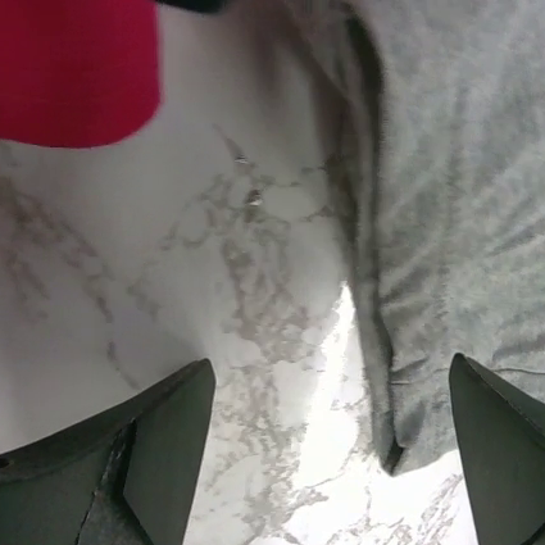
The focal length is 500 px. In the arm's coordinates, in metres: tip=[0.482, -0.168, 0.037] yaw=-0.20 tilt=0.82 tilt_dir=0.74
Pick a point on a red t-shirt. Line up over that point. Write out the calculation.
Red t-shirt: pixel (60, 73)
Going straight down, the gripper lands at: (292, 351)
Error right in the picture ≈ -0.061 m
Error up in the picture ≈ 0.076 m
Picture right, in the arm's axes = (cos(yaw), sin(yaw)) = (cos(-0.20), sin(-0.20)) = (0.980, -0.199)
Picture up, in the arm's axes = (-sin(yaw), cos(yaw)) = (0.199, 0.980)
Move = error right × picture right + error up × picture up = -0.061 × (0.980, -0.199) + 0.076 × (0.199, 0.980) = (-0.045, 0.087) m
Goal = tip + move = (0.482, -0.168) + (-0.045, 0.087) = (0.437, -0.081) m
Distance to move = √((-0.045)² + 0.087²) = 0.098 m
Lined up before moving (within 0.02 m)? 0.098 ≥ 0.02, so no
